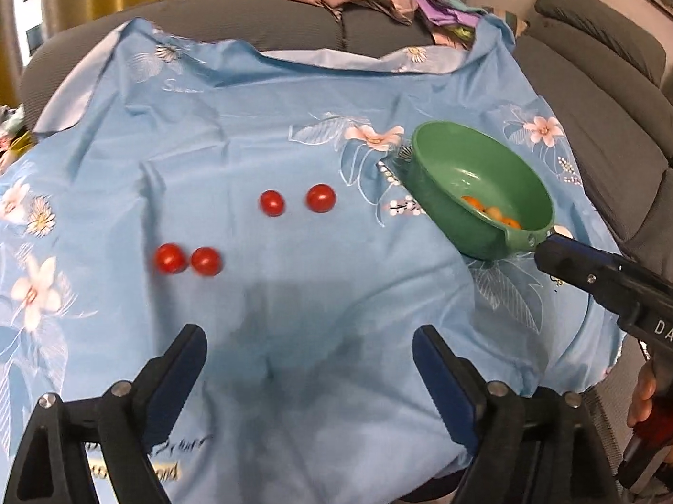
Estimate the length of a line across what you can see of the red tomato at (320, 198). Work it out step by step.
Real size ≈ 3.2 cm
Endpoints: (306, 198), (336, 198)
Size in pixels = 336 − 306 = 30 px
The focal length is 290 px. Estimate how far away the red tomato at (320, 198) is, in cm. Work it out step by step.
Distance from the camera = focal length × real size ÷ size in pixels = 290 × 3.2 ÷ 30 = 30.9 cm
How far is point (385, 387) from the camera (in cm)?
20.0
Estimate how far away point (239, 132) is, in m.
0.36
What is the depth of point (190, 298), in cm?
24.1
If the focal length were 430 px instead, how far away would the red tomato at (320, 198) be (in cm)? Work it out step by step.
Distance from the camera = focal length × real size ÷ size in pixels = 430 × 3.2 ÷ 30 = 45.9 cm
